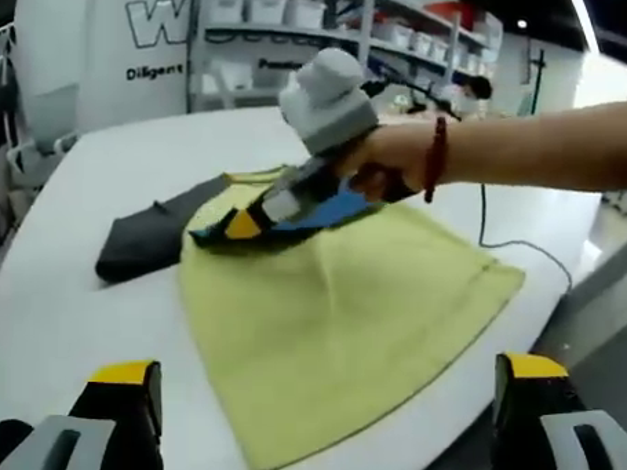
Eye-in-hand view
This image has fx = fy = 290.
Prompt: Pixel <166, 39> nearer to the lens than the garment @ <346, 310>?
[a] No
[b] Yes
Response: [a] No

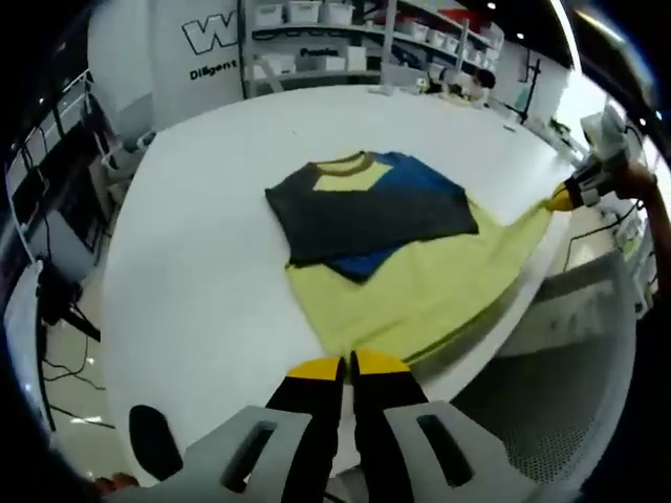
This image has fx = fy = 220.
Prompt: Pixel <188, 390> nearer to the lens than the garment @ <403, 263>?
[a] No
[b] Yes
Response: [b] Yes

